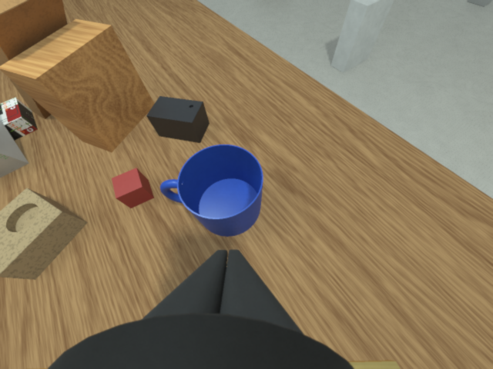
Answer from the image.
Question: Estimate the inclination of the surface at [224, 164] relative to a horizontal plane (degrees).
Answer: 88 deg

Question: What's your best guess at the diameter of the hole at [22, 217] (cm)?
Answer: 3.5 cm

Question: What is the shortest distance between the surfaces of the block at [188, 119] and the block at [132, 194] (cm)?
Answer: 8.1 cm

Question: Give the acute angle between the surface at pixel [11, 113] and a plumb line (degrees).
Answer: 90 deg

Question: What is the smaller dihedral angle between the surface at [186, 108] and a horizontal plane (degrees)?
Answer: 1 deg

